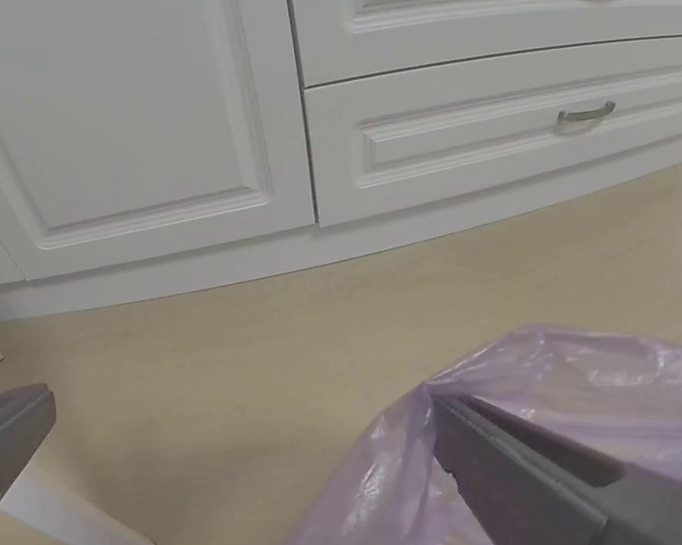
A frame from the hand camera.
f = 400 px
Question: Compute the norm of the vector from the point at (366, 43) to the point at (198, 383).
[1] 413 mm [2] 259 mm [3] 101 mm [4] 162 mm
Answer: 1

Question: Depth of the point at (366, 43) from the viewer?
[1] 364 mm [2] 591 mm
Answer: 1

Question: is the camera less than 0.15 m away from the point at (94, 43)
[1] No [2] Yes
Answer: 1

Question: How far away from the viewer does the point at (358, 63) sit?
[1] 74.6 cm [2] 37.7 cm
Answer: 2

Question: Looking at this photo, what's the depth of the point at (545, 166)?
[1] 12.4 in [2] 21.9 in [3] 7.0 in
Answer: 2

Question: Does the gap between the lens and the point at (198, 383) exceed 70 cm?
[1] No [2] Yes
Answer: 1

